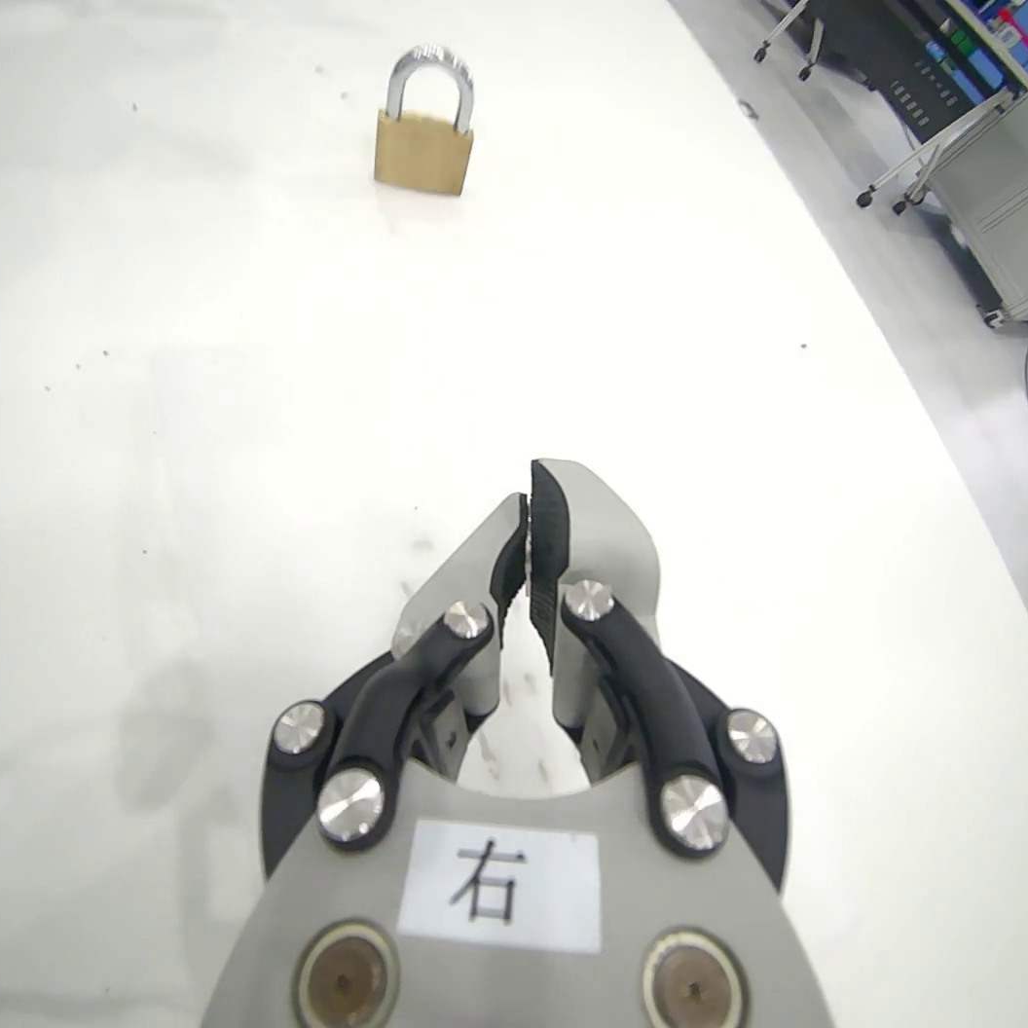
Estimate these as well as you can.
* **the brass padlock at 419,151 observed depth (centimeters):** 21.9
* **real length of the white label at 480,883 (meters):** 0.022
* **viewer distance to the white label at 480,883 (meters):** 0.050
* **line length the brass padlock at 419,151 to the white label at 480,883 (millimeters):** 271
